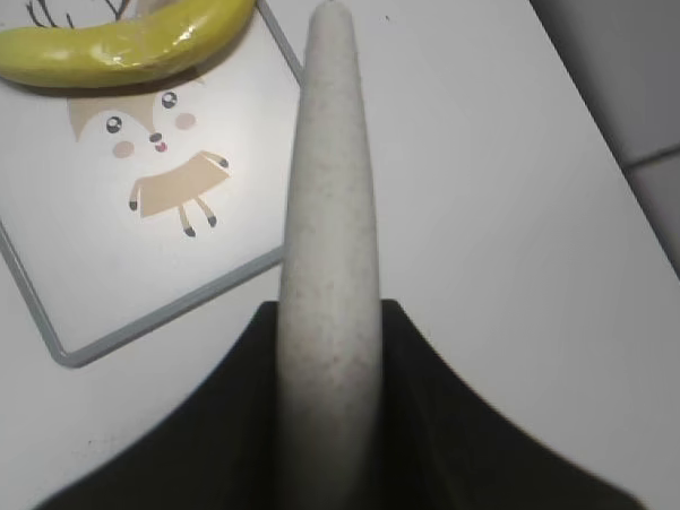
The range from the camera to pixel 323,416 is 89mm.
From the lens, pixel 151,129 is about 355mm away.
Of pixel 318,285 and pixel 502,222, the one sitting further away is pixel 502,222.
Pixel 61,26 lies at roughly 354mm from the camera.
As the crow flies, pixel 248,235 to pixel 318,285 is 267mm.
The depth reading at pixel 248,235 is 357mm.
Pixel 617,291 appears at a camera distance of 389mm.
